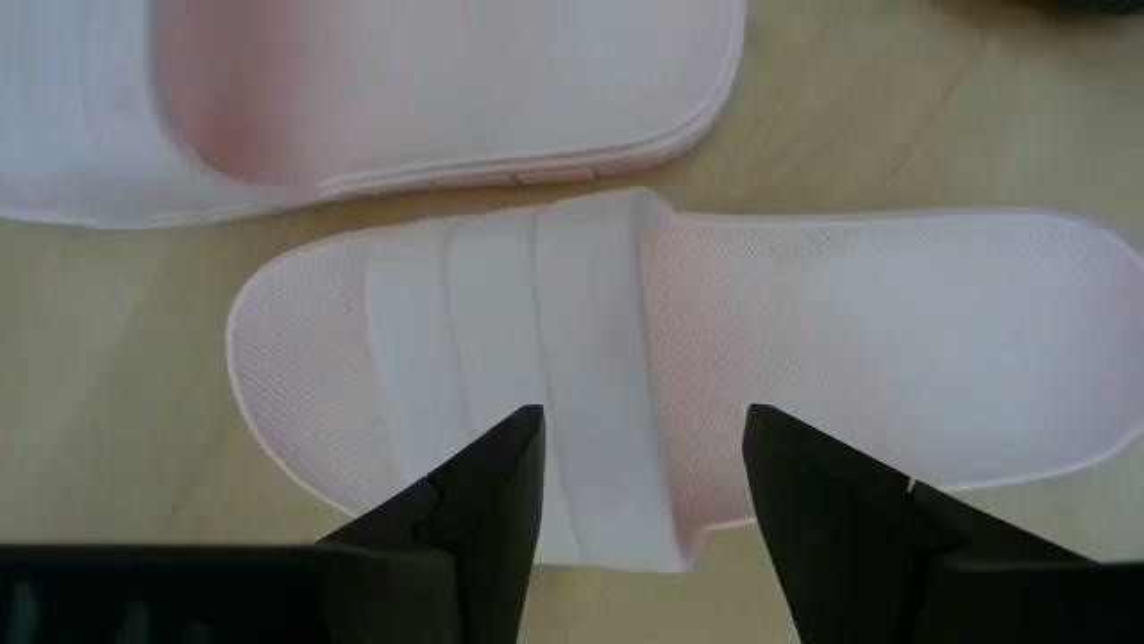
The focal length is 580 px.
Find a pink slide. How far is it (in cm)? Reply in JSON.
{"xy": [935, 330], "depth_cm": 15.6}
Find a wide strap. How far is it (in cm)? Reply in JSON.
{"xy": [506, 296], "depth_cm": 13.9}
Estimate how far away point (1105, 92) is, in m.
0.175
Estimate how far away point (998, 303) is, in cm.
15.4
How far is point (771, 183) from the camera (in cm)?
18.3
